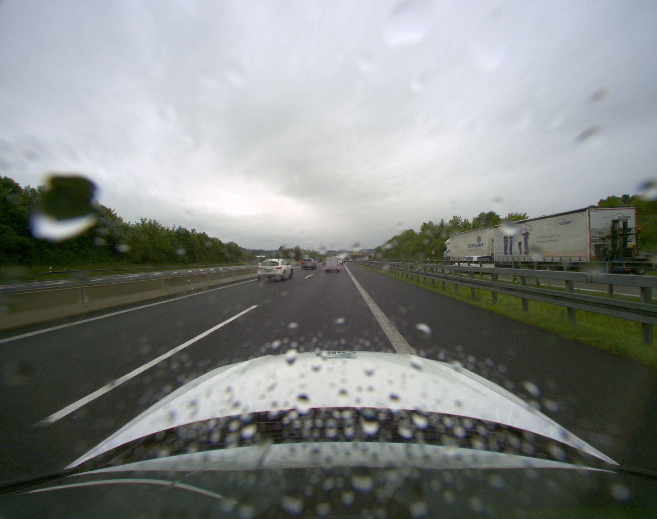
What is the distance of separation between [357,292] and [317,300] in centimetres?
276

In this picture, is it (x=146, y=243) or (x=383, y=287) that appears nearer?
(x=383, y=287)

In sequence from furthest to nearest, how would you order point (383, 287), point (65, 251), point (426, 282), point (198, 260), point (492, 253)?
point (198, 260) > point (65, 251) > point (492, 253) > point (426, 282) > point (383, 287)

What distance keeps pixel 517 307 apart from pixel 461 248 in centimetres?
2256

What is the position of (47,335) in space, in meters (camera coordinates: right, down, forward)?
(-5.95, 1.59, 5.11)

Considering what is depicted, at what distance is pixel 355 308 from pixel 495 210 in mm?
87145

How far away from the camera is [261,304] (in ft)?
27.5

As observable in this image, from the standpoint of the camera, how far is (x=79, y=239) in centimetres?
3755

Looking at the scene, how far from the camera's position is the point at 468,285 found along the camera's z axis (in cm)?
896

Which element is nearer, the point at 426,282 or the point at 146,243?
the point at 426,282

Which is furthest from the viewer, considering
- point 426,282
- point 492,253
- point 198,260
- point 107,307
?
point 198,260

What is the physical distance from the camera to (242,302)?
29.4 ft

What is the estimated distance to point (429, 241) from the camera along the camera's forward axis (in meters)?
65.3

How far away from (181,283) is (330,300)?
26.5 ft

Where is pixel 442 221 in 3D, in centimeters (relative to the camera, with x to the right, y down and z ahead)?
(2852, -928, 6380)

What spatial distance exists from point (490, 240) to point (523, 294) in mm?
19009

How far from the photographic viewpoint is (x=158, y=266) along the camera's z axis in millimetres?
53992

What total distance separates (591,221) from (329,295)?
15178mm

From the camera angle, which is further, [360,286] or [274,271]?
[274,271]

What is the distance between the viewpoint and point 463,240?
27357 mm

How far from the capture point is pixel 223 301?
30.5ft

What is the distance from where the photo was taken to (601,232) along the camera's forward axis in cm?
1301

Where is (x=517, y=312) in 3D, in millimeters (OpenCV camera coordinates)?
(4623, 1353, 6164)
